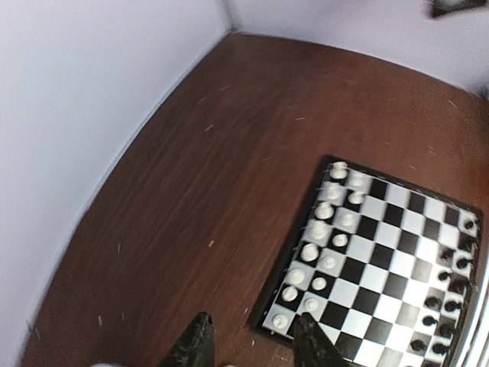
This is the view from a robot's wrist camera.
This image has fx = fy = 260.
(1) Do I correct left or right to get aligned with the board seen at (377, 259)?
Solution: right
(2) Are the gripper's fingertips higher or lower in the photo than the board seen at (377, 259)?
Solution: lower
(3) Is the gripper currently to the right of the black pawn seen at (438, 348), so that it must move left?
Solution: no
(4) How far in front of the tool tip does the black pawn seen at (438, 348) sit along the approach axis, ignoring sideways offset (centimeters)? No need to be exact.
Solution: 7 cm
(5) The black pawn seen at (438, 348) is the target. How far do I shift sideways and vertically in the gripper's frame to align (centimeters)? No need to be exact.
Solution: 25 cm right; 20 cm down
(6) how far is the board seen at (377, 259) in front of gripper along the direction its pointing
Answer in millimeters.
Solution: 182 mm
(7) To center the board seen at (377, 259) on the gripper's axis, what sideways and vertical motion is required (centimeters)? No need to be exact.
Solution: 17 cm right; 12 cm down
